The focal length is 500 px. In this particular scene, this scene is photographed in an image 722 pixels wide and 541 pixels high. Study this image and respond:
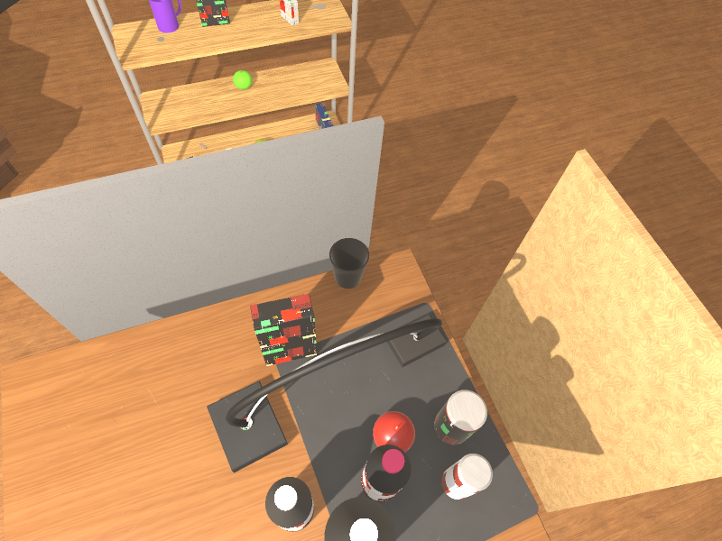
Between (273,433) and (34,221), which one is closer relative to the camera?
(273,433)

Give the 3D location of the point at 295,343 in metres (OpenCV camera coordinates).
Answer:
(-0.116, 0.129, 0.890)

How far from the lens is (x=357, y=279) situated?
3.314 feet

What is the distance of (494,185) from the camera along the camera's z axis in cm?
229.1

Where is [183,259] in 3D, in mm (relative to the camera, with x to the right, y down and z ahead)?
(-437, -28, 1236)

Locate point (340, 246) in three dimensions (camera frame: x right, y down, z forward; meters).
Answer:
(-0.041, -0.048, 1.008)

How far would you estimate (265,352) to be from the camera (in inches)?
35.03

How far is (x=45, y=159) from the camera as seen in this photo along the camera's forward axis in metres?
2.228

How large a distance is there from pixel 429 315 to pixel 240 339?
1.223 feet

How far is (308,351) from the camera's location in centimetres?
94.0

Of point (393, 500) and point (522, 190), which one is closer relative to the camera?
point (393, 500)

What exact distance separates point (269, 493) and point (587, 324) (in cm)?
80.2

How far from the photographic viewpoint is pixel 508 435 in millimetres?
1734

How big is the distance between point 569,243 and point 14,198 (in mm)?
1129

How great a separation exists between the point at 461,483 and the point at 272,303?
40.3cm

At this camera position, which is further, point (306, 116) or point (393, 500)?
point (306, 116)

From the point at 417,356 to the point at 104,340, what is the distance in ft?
1.969

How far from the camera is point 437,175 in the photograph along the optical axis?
2.302 m

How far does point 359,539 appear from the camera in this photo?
54.1cm

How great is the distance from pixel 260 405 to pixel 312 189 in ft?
1.724

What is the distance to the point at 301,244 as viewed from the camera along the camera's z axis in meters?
1.366

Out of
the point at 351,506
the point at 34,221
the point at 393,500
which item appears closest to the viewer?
the point at 351,506

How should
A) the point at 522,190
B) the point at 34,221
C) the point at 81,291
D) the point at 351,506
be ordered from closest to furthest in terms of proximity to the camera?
1. the point at 351,506
2. the point at 34,221
3. the point at 81,291
4. the point at 522,190
